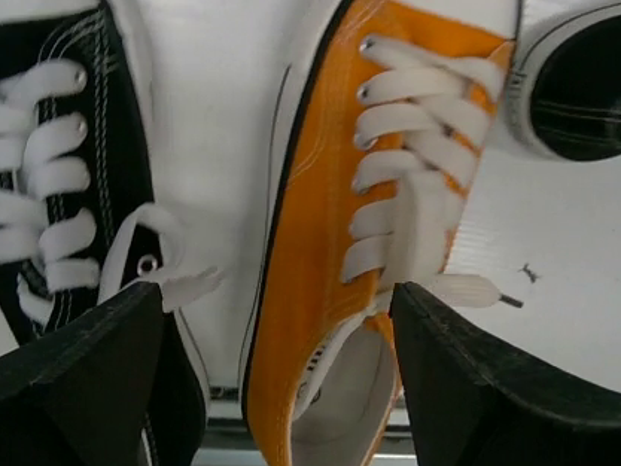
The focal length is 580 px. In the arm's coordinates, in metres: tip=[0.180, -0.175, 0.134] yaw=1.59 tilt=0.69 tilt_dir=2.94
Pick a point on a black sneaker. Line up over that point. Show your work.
Black sneaker: pixel (18, 33)
Going straight down, the gripper lands at: (239, 210)
Gap right in the image: about -0.074 m
Gap up in the image: about 0.071 m
Image right, in the arm's axes = (cos(yaw), sin(yaw)) = (cos(1.59), sin(1.59)) = (-0.019, 1.000)
Image up, in the arm's axes = (-sin(yaw), cos(yaw)) = (-1.000, -0.019)
Move = gap right * image right + gap up * image up = -0.074 * (-0.019, 1.000) + 0.071 * (-1.000, -0.019) = (-0.070, -0.075) m
Goal = tip + move = (0.180, -0.175) + (-0.070, -0.075) = (0.110, -0.250) m
Length of the move = sqrt((-0.070)^2 + (-0.075)^2) = 0.103 m
Lined up to begin with (within 0.02 m)? 0.103 >= 0.02, so no
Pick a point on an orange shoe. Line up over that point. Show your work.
Orange shoe: pixel (395, 75)
Going straight down, the gripper lands at: (239, 210)
Gap right in the image: about 0.054 m
Gap up in the image: about 0.057 m
Image right, in the arm's axes = (cos(yaw), sin(yaw)) = (cos(1.59), sin(1.59)) = (-0.019, 1.000)
Image up, in the arm's axes = (-sin(yaw), cos(yaw)) = (-1.000, -0.019)
Move = gap right * image right + gap up * image up = 0.054 * (-0.019, 1.000) + 0.057 * (-1.000, -0.019) = (-0.058, 0.053) m
Goal = tip + move = (0.180, -0.175) + (-0.058, 0.053) = (0.122, -0.122) m
Length of the move = sqrt((-0.058)^2 + 0.053^2) = 0.079 m
Lined up to begin with (within 0.02 m)? 0.079 >= 0.02, so no
